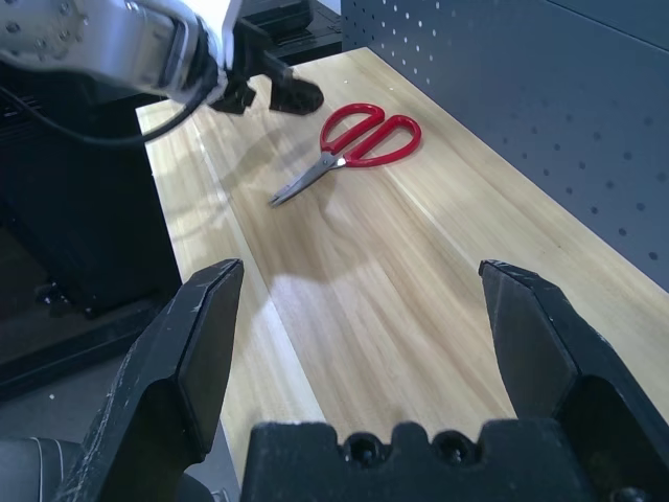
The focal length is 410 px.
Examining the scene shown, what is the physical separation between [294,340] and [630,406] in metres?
0.203

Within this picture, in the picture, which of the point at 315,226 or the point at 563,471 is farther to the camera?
the point at 315,226

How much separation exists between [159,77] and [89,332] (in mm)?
760

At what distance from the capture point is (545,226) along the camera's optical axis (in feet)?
1.001

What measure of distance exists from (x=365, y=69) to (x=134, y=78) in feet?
0.976

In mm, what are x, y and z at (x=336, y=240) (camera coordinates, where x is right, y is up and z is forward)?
(4, 7, 309)

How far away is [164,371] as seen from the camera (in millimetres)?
78

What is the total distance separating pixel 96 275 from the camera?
866 millimetres

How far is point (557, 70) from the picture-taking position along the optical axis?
0.281m

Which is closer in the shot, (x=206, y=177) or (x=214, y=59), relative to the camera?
(x=214, y=59)

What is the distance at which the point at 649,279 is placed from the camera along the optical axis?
10.59 inches

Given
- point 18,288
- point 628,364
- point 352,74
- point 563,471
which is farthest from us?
point 18,288

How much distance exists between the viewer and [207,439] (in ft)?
0.295

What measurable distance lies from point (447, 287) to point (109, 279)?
832 mm

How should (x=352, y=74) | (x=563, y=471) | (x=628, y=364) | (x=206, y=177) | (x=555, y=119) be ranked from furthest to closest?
(x=352, y=74), (x=206, y=177), (x=555, y=119), (x=628, y=364), (x=563, y=471)

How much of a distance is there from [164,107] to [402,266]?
1.065ft

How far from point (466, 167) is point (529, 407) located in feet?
0.951

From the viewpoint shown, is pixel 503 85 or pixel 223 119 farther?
pixel 223 119

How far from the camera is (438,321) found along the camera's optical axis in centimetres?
25.9

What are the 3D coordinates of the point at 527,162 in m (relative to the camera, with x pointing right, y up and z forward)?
(0.159, 0.070, 0.334)

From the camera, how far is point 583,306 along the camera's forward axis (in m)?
0.259

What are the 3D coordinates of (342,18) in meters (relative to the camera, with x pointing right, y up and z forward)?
(0.015, 0.305, 0.545)

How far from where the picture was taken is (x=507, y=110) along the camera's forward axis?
33.5cm
